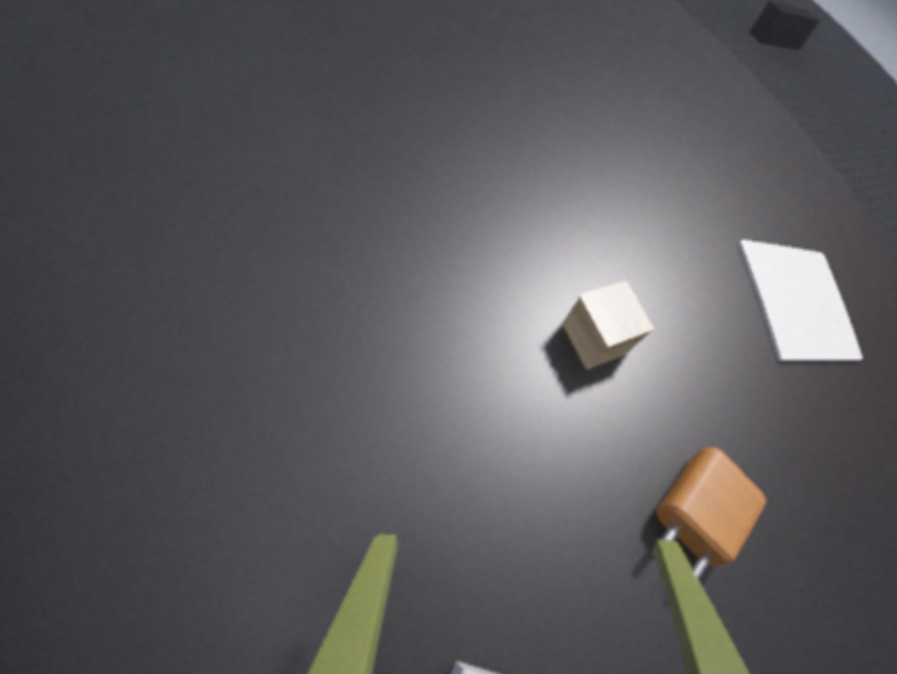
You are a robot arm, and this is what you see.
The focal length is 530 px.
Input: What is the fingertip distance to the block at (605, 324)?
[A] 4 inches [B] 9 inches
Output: A
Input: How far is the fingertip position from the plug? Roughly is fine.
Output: 4 inches
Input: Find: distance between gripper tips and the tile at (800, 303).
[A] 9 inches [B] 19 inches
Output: A
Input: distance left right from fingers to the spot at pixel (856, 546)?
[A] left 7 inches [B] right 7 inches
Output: B
